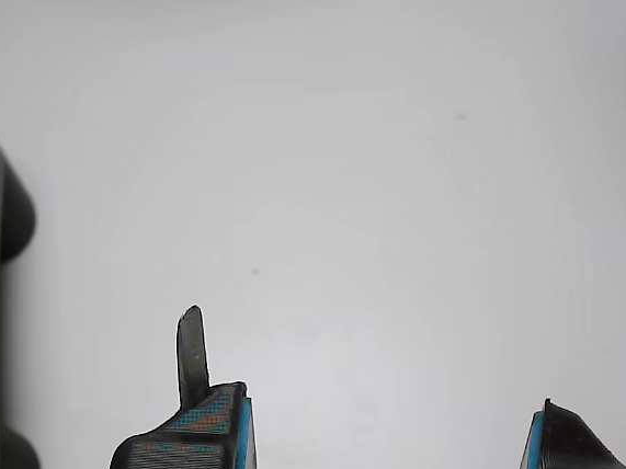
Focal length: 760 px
Along the camera's viewing axis, the point at <359, 48> is 363 millimeters out.
From the lens, the point at <245, 187> is about 327 millimeters away.
The camera sees the point at <585, 402> at a depth of 279 millimeters.
The camera is separated from the point at <397, 389> by 284 millimeters.
Along the camera's viewing axis, the point at <320, 272> is 308 millimeters out.
